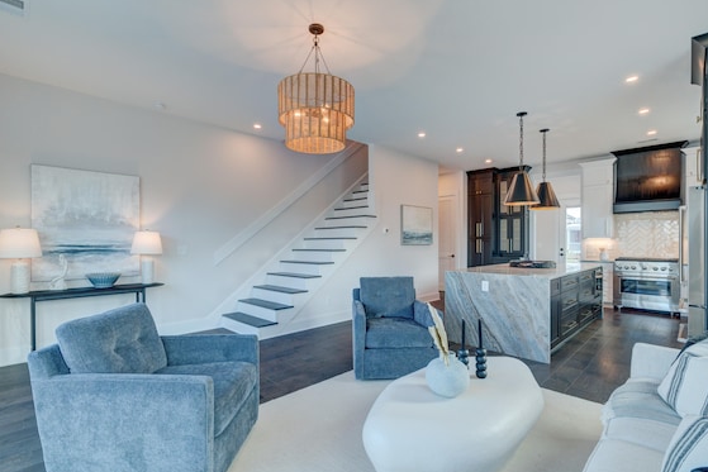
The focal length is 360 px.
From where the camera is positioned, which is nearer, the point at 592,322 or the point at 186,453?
the point at 186,453

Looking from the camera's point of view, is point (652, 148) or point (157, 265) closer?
point (157, 265)

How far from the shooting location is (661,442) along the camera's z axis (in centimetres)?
141

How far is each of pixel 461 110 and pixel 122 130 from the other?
419 cm

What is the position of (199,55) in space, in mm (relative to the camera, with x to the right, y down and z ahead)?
(-1356, -1587, 3187)

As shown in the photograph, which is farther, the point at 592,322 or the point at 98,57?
the point at 592,322

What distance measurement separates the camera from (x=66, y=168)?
13.0ft

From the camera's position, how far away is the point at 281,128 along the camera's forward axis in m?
5.28

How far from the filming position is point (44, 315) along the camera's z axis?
3.84 metres

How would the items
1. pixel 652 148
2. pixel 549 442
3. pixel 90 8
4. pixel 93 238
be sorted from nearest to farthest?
1. pixel 549 442
2. pixel 90 8
3. pixel 93 238
4. pixel 652 148

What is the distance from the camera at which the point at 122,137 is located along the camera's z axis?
14.3 feet

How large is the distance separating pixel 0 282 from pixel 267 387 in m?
2.99

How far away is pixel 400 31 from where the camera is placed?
2.83 m

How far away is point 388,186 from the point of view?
6.44 meters

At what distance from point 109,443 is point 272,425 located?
1017 millimetres

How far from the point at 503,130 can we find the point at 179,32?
4414 millimetres

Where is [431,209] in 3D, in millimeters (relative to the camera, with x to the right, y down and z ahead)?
(1581, -538, 7325)

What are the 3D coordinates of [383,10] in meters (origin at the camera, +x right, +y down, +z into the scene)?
(0.21, -1.60, 2.59)

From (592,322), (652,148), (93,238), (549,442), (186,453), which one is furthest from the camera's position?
(652,148)

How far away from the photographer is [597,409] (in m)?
2.57

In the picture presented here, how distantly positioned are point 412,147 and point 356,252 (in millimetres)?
2128

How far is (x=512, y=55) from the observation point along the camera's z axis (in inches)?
126

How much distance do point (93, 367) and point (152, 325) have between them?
577mm
